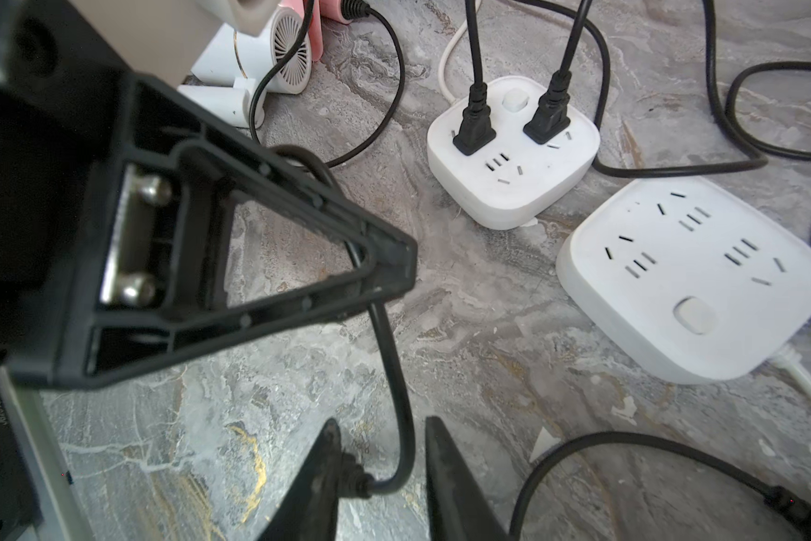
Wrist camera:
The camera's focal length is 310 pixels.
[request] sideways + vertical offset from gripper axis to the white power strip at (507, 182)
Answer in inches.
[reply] right 3.1 in, up 1.5 in
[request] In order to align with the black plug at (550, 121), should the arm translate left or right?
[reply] right
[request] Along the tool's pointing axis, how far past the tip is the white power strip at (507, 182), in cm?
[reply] approx. 14.4 cm
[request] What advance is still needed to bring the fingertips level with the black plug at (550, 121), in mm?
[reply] approx. 156 mm
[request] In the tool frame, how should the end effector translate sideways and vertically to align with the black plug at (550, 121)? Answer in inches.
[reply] right 4.1 in, up 2.8 in
